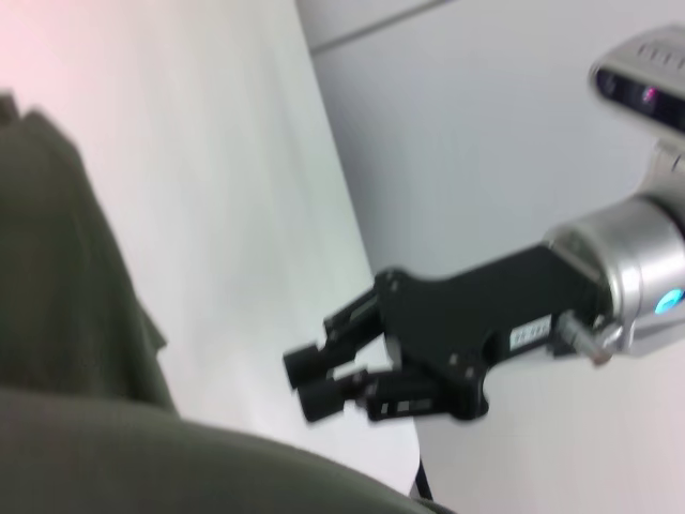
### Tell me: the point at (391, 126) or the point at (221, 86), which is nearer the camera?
The point at (221, 86).

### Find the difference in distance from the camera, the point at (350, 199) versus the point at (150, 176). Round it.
0.34 meters.

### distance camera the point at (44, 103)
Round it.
0.29 meters.

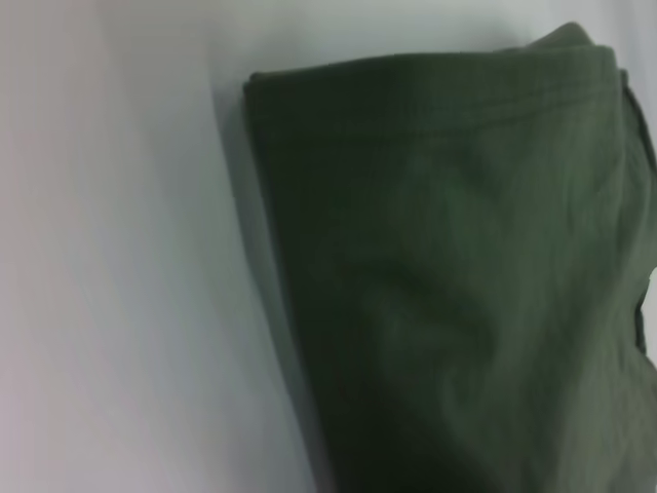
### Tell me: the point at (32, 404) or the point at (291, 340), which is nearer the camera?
The point at (32, 404).

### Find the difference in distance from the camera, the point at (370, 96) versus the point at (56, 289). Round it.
0.03 meters.

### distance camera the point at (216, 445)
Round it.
0.15 meters.

